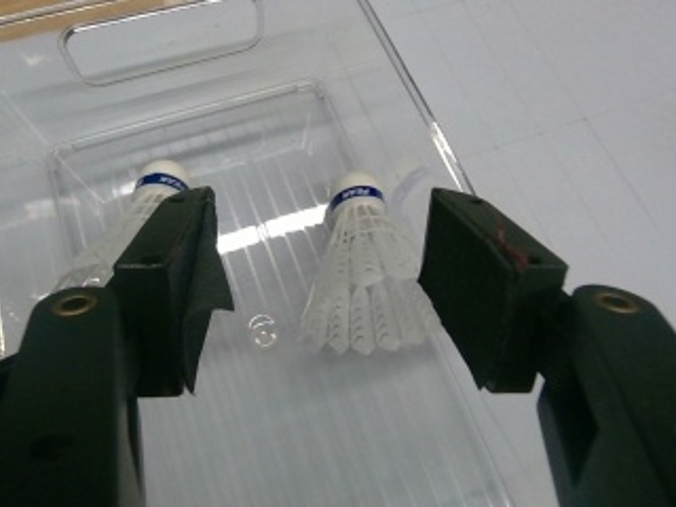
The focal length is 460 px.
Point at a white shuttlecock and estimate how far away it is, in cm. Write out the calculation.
Pixel: (368, 311)
Edges: (330, 204), (377, 346)
Span in pixels = √((377 − 330)² + (346 − 204)²) = 150 px
Actual span ≈ 6.9 cm
Depth = focal length × actual span / span in pixels = 460 × 6.9 / 150 = 21.2 cm
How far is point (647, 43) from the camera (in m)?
0.289
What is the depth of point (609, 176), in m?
0.254
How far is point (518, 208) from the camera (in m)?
0.244
